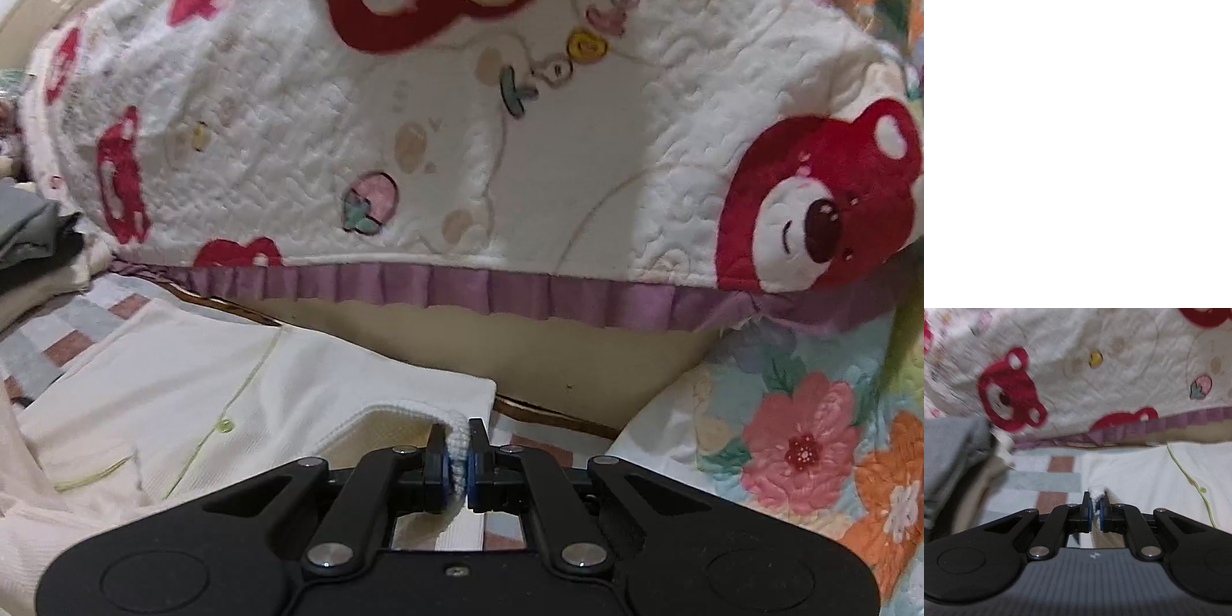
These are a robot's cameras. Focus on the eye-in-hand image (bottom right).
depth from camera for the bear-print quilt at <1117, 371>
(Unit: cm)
41.8 centimetres.

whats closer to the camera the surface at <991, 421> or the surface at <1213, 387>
The surface at <1213, 387>.

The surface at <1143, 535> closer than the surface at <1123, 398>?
Yep.

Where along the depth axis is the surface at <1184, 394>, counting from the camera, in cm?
42.0 centimetres.

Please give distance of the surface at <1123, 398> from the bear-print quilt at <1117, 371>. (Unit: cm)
7.4 centimetres.

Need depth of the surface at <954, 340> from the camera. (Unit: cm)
40.5 centimetres.

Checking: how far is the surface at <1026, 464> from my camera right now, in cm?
51.2 centimetres.

